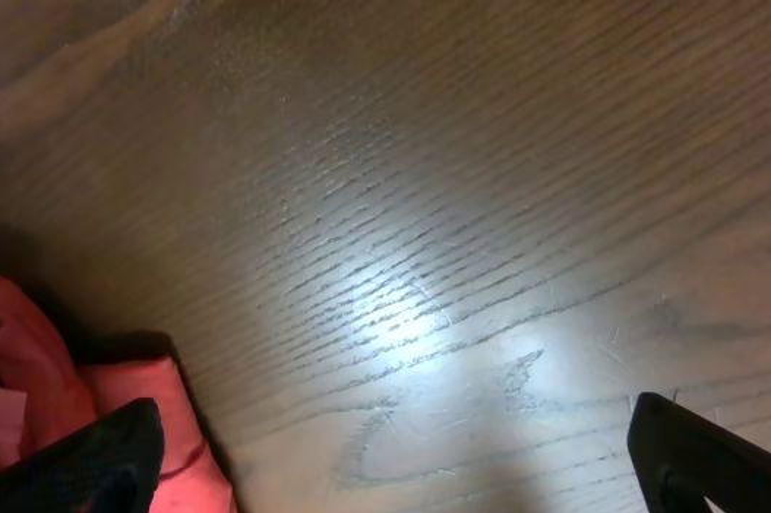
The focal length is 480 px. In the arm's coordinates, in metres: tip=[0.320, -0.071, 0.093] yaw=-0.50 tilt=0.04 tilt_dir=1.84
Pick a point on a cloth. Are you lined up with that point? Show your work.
Cloth: at (24, 399)
Where the gripper would land: (401, 246)
Offset right in the picture ≈ -0.151 m
Offset up in the picture ≈ -0.056 m
Picture right, in the arm's axes = (cos(yaw), sin(yaw)) = (cos(-0.50), sin(-0.50)) = (0.878, -0.479)
Picture up, in the arm's axes = (-sin(yaw), cos(yaw)) = (0.479, 0.878)
Move = offset right × picture right + offset up × picture up = -0.151 × (0.878, -0.479) + (-0.056) × (0.479, 0.878) = (-0.159, 0.023) m
Goal = tip + move = (0.320, -0.071) + (-0.159, 0.023) = (0.161, -0.048) m
Distance to move = √((-0.159)² + 0.023²) = 0.161 m
Lined up (within 0.02 m)? 0.161 ≥ 0.02, so no
